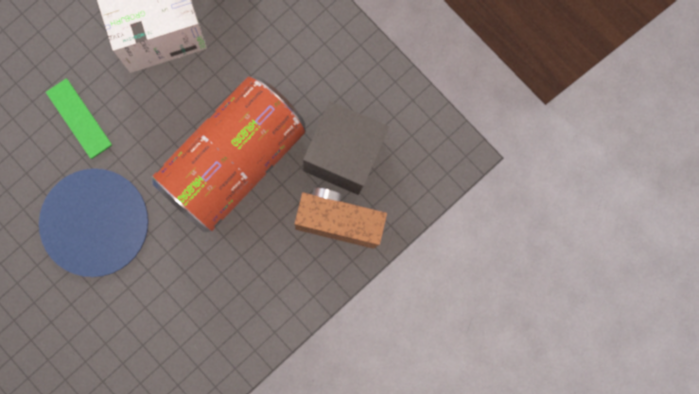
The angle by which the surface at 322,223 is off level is 0°.
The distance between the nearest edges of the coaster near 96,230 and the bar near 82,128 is 0.4 inches.
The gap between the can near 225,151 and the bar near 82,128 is 2.3 inches.
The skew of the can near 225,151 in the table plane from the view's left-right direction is 47°.
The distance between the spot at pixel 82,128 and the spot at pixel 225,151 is 5.9 inches.
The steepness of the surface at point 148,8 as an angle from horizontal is 0°.
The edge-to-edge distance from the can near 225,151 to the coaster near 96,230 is 0.9 inches.
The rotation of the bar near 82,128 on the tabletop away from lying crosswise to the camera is 55°.
